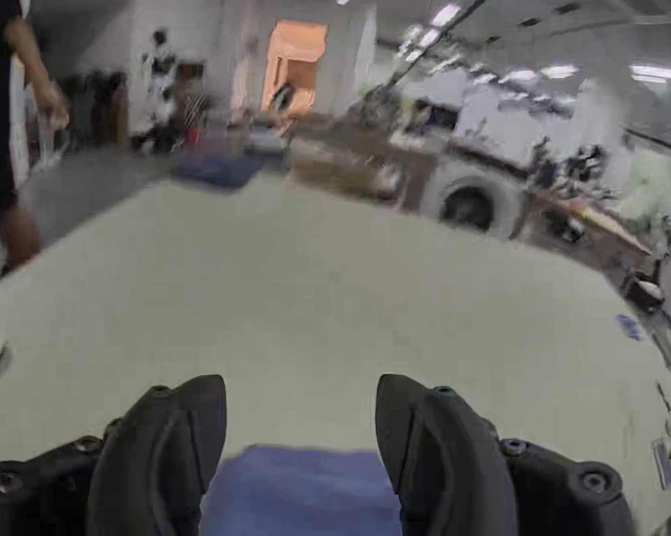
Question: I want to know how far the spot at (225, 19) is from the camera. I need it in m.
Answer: Roughly 3.978 m from the viewpoint.

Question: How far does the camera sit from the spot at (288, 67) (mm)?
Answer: That's 5201 mm.

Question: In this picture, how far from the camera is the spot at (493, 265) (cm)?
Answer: Estimated at 85.9 cm.

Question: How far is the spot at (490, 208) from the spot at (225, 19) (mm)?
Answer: It comes to 6076 mm.

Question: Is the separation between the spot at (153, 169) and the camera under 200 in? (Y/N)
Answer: Y.

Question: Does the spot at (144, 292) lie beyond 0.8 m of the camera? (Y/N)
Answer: N.

